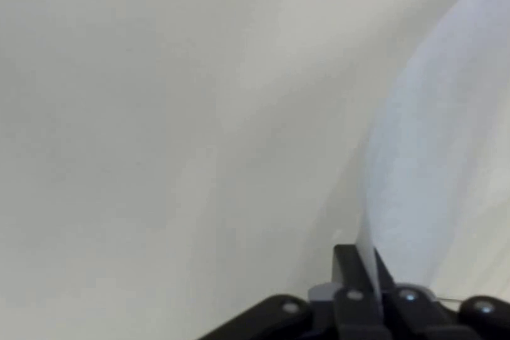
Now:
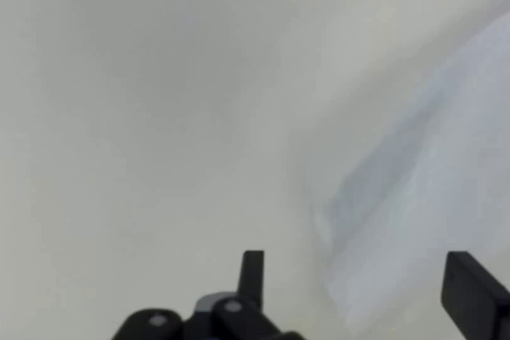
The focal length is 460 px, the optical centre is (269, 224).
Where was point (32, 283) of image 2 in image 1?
out of view
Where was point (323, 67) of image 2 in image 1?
[109, 238]
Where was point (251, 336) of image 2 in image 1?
on the gripper
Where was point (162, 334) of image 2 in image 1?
on the gripper
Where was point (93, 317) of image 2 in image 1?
out of view
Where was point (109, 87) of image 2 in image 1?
out of view
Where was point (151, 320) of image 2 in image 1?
on the gripper
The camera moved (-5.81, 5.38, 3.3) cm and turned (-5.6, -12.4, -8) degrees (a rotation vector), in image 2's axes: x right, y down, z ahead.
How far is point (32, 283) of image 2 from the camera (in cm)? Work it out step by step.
In image 1: out of view, so can't triangulate
Estimated depth ≈ 32.8 cm
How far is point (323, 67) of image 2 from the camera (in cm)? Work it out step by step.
In image 1: (109, 238)
Lens distortion: small
Corrected for the turn = (109, 238) rotated by (5.6, 12.4, 8) degrees = (216, 179)
Disparity in y = 179 - 67 = 112 px
Pixels from centre = 179 - 224 = -45 px
Depth = (focal length × move down - pixels from centre × move ahead) / disparity = (460 × 5.38 - (-45) × 3.3) / 112 = (2474.8 - (-148.5)) / 112 = 2623.3 / 112 = 23.4 cm
